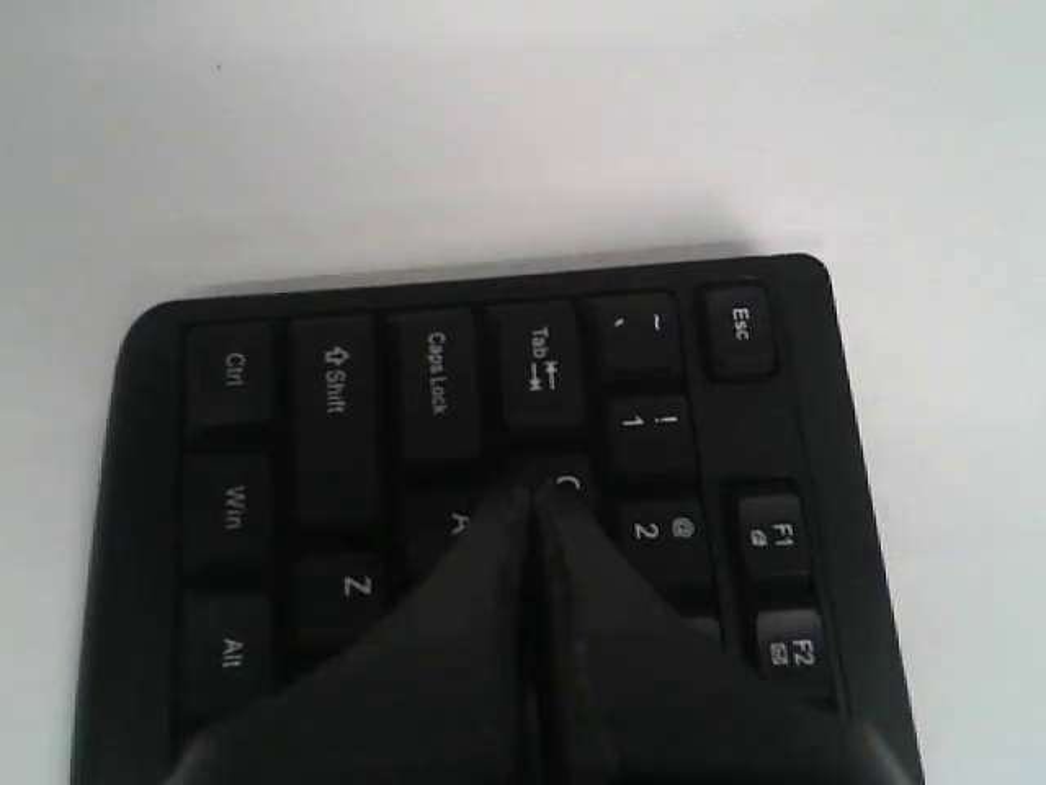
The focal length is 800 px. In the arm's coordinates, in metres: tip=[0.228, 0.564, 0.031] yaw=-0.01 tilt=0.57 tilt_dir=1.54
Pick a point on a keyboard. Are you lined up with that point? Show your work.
Keyboard: pixel (306, 442)
Where the gripper would land: (523, 574)
Gap right in the picture ~ -0.039 m
Gap up in the picture ~ 0.023 m
Picture right, in the arm's axes = (cos(yaw), sin(yaw)) = (cos(-0.01), sin(-0.01)) = (1.000, -0.010)
Picture up, in the arm's axes = (-sin(yaw), cos(yaw)) = (0.010, 1.000)
Move = gap right * picture right + gap up * picture up = -0.039 * (1.000, -0.010) + 0.023 * (0.010, 1.000) = (-0.039, 0.023) m
Goal = tip + move = (0.228, 0.564) + (-0.039, 0.023) = (0.189, 0.587) m
Length of the move = sqrt((-0.039)**2 + 0.023**2) = 0.045 m
Lined up (within 0.02 m)? 0.045 >= 0.02, so no
